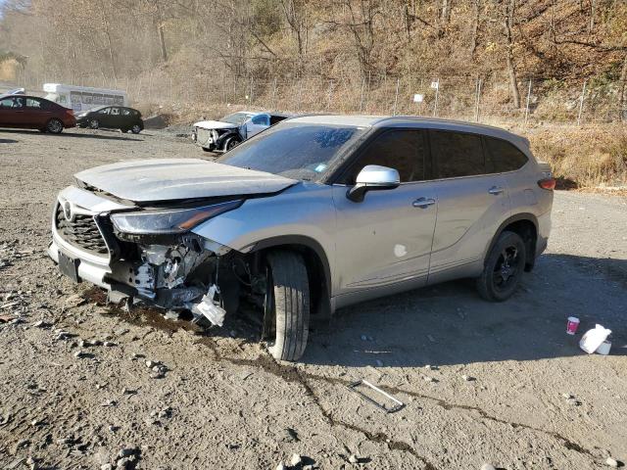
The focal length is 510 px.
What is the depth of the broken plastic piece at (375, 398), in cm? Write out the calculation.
Endpoints: (351, 382), (398, 410)
Real size ≈ 36.1 cm
Apparent size = √((398 − 351)² + (410 − 382)²) = 55 px
Distance = focal length × real size ÷ apparent size = 510 × 36.1 ÷ 55 = 334.7 cm
